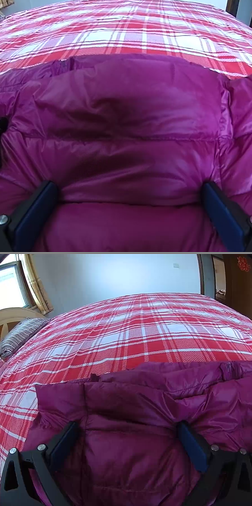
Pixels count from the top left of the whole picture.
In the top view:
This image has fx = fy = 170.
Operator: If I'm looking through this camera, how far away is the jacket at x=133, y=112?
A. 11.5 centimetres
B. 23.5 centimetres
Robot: A
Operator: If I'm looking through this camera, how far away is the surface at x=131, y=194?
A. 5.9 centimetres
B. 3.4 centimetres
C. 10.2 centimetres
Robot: C
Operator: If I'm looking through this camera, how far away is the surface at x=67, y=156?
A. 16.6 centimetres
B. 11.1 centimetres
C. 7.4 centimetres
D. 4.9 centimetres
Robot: B
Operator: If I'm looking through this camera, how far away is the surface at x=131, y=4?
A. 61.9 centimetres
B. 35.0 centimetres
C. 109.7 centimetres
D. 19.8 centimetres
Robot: A
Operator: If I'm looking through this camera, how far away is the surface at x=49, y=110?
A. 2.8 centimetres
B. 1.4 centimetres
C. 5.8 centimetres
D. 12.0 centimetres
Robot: D
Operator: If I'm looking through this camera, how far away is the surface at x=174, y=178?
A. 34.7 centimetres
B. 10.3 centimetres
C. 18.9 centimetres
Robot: B
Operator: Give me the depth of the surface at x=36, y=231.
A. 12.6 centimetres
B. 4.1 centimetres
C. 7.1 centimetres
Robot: C
